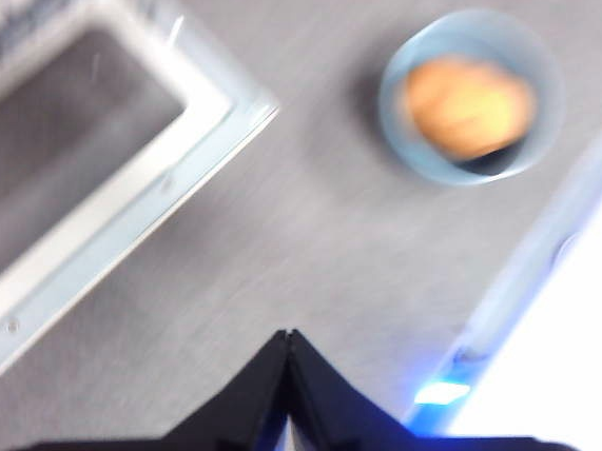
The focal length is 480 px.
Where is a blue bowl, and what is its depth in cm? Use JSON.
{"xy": [482, 35], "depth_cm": 40.9}
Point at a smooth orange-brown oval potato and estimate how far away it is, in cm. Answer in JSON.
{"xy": [470, 106], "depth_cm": 34.3}
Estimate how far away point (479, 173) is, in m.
0.356
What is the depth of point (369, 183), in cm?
38.3
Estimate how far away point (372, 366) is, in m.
0.362
